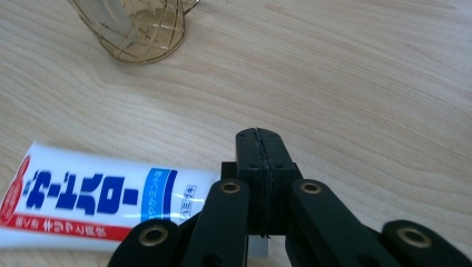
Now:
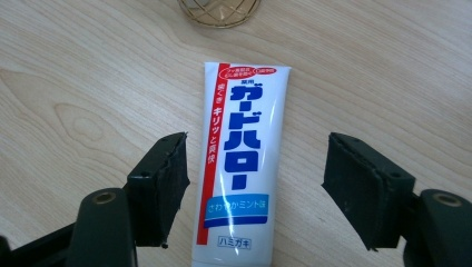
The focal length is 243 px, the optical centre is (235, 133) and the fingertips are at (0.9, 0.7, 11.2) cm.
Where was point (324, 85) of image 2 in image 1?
[248, 110]
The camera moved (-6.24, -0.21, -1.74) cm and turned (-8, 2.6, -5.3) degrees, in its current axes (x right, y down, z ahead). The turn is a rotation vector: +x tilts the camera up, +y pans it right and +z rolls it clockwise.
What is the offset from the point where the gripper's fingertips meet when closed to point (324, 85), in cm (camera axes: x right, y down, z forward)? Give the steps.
In image 1: (248, 110)
Lens distortion: small
Without the rotation = (248, 110) rotated by (8, -2.6, 5.3) degrees = (241, 76)
Parallax in x = 241 - 324 = -83 px
Pixels from centre = 241 - 235 = 6 px
Depth = (focal length * move right - pixels from centre * move ahead) / parallax = (243 * (-6.24) - 6 * (-1.74)) / (-83) = (-1516.32 - (-10.44)) / (-83) = -1505.88 / (-83) = 18.1 cm
Right of the camera = (x - centre x) * depth / focal length = (324 - 235) * 18.1 / 243 = 6.6 cm
Down from the camera = (y - centre y) * depth / focal length = (85 - 133) * 18.1 / 243 = -3.6 cm
Offset = (right, down, depth) - fingertips = (6.6, -3.6, 18.1) - (0.9, 0.7, 11.2) = (5.7, -4.3, 6.9) cm
Between the fingers? no
